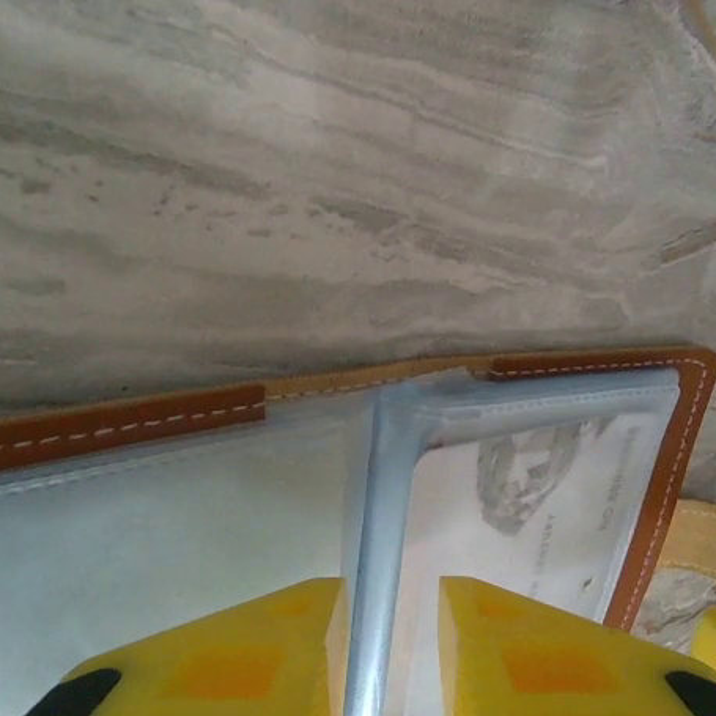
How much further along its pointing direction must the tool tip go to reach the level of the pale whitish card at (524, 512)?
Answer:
Around 2.8cm to go.
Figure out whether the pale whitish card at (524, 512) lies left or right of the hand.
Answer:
I'm going with right.
